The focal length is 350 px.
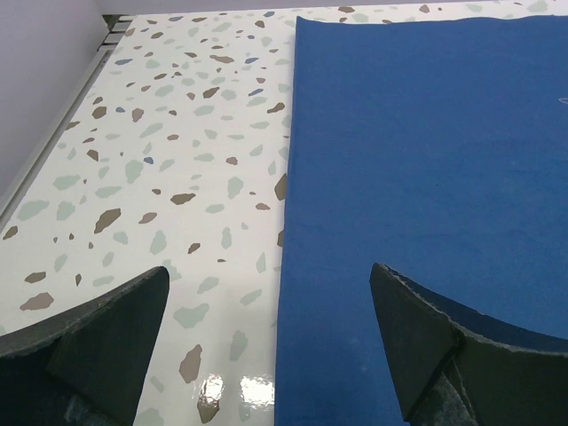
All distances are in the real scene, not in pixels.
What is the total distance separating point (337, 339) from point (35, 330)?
15.1 centimetres

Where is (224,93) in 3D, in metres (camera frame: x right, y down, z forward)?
(-0.065, -0.122, 0.344)

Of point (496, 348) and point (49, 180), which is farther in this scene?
point (49, 180)

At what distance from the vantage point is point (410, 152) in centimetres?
27.7

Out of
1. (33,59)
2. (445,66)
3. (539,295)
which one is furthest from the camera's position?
(33,59)

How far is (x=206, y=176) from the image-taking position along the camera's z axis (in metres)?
0.281

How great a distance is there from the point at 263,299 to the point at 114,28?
1.502 feet

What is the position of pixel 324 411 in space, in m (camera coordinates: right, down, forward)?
(0.018, 0.101, 0.177)

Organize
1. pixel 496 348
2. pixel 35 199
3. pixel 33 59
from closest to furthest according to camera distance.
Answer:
1. pixel 496 348
2. pixel 35 199
3. pixel 33 59

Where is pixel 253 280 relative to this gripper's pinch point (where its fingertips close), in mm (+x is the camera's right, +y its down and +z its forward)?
(-16, 18, 78)

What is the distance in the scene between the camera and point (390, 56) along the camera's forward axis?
1.153 feet

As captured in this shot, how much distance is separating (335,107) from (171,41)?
0.233 meters

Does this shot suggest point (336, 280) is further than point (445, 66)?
No

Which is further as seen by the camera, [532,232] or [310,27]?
[310,27]

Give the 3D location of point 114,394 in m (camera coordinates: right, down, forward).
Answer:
(-0.051, 0.052, 0.100)

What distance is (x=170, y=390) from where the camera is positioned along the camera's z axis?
0.190 meters

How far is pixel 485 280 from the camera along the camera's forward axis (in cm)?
21.1

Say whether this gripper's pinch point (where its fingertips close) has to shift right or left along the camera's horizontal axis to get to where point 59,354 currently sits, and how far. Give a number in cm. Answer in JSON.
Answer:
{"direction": "left", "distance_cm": 4.3}

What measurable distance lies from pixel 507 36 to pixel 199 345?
1.368ft

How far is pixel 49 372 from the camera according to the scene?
0.239 feet

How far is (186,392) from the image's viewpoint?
7.46 inches

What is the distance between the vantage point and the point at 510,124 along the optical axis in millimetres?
286

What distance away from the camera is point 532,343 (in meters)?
0.067

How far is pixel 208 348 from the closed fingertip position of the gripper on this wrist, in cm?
8.6

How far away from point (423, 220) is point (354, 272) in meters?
0.064

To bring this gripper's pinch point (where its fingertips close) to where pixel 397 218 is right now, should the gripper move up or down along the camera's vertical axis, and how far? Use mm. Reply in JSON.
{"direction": "up", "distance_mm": 22}

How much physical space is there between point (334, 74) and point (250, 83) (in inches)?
3.31
